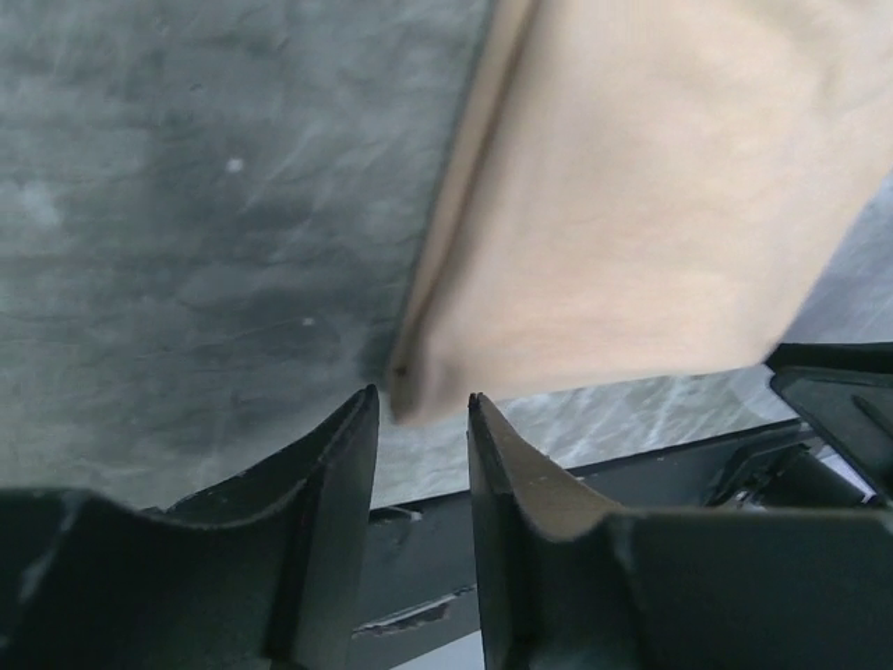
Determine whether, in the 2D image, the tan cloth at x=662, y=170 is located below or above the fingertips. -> above
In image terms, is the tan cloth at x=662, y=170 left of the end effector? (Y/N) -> N
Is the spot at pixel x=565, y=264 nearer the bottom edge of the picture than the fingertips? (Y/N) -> N
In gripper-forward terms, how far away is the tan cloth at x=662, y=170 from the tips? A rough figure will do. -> 3 inches
